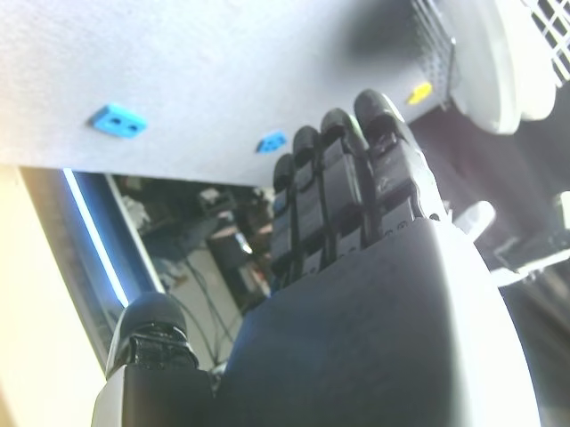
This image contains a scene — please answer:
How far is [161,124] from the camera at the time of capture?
31.7cm

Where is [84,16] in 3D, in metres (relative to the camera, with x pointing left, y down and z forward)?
(0.139, -0.132, 0.178)

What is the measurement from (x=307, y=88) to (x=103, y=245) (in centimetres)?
45.4

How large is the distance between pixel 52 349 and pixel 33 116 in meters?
0.360

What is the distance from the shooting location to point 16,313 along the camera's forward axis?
41.2 centimetres

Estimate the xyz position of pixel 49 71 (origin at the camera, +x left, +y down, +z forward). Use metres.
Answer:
(0.179, -0.109, 0.199)

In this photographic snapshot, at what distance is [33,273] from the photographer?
0.437 metres

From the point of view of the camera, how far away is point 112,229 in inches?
22.51

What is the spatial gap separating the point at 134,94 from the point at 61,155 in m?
0.099

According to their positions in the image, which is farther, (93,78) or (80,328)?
(80,328)

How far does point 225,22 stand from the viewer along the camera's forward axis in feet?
0.776

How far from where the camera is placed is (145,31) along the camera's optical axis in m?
0.210

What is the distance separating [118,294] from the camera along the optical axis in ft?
1.661

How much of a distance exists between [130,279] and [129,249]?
0.229ft

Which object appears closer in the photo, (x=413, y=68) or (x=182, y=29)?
(x=182, y=29)

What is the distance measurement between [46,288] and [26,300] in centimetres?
2.8

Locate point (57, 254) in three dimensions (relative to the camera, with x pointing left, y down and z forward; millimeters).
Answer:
(396, 45, 463)

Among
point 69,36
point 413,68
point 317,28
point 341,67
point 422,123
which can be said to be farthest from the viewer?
point 422,123

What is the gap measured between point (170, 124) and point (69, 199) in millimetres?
344

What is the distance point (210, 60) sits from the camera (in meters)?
0.268

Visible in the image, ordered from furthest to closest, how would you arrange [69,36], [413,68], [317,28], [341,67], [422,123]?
[422,123] > [413,68] > [341,67] > [317,28] > [69,36]

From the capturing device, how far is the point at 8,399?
1.193ft
